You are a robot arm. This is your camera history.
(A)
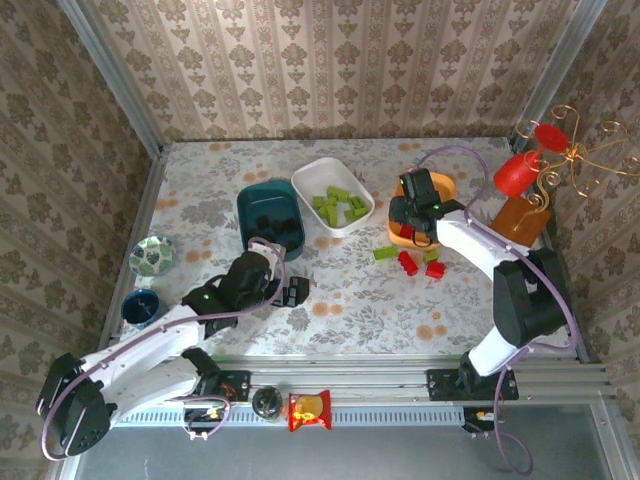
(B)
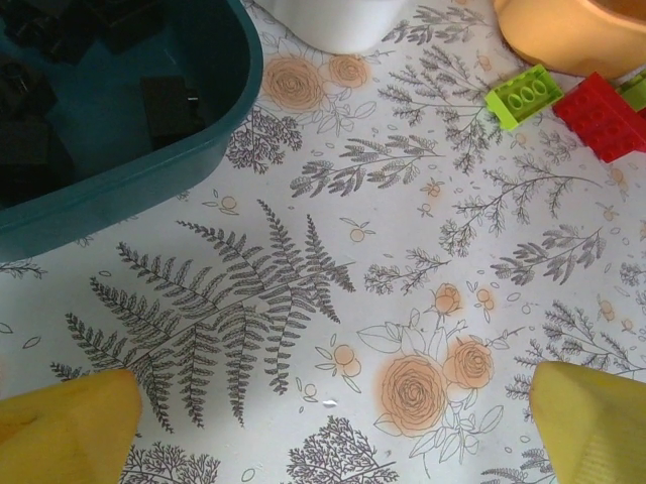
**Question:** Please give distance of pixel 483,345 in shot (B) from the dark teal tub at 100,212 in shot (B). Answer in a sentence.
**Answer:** The distance of pixel 483,345 in shot (B) from the dark teal tub at 100,212 in shot (B) is about 21.0cm.

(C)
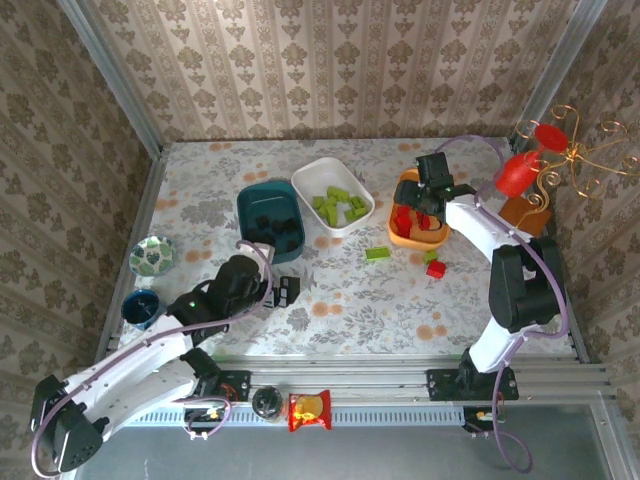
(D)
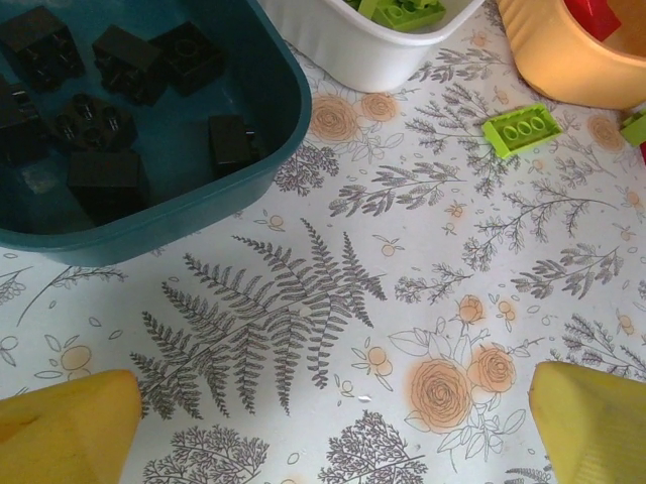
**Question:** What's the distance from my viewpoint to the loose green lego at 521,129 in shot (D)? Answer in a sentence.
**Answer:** Seen from the camera, the loose green lego at 521,129 in shot (D) lies at a depth of 31.5cm.

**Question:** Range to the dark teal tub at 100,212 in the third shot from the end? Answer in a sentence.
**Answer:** The image puts the dark teal tub at 100,212 in the third shot from the end at a depth of 15.4cm.

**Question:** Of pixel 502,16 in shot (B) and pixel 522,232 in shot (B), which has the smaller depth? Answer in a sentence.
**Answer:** Of pixel 502,16 in shot (B) and pixel 522,232 in shot (B), nearest the camera position is pixel 522,232 in shot (B).

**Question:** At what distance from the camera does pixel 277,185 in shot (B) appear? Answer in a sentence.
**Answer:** The depth at pixel 277,185 in shot (B) is 22.0cm.

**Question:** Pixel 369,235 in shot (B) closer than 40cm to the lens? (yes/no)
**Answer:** yes

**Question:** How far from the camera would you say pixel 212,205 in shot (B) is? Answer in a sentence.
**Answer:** In camera coordinates, pixel 212,205 in shot (B) has a depth of 20.6cm.

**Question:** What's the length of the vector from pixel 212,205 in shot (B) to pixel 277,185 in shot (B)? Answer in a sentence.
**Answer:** A straight line from pixel 212,205 in shot (B) to pixel 277,185 in shot (B) would be 3.7cm long.

